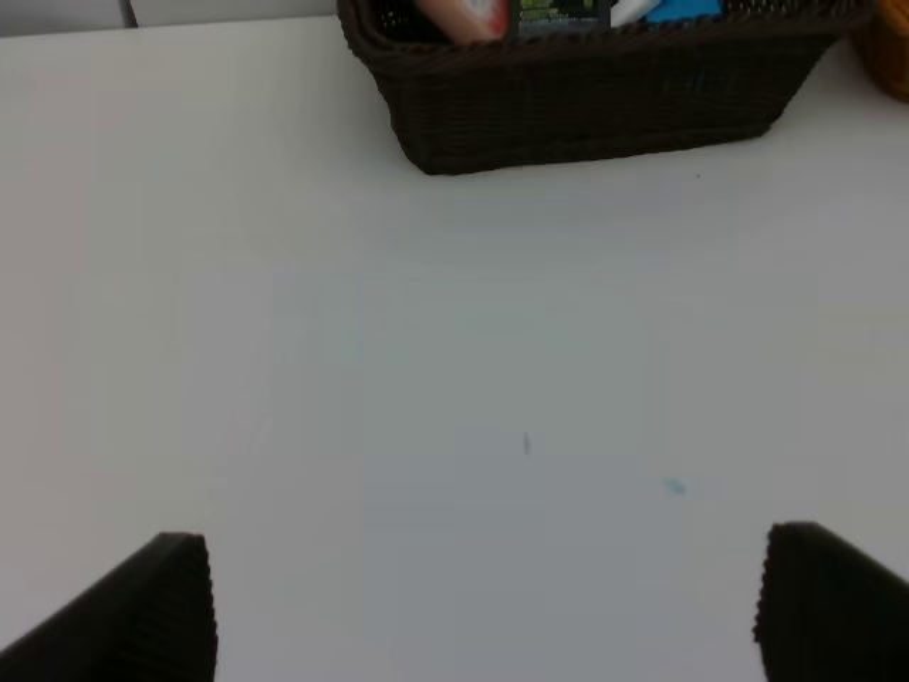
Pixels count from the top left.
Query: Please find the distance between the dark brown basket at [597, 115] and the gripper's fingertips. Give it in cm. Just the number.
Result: 34.4
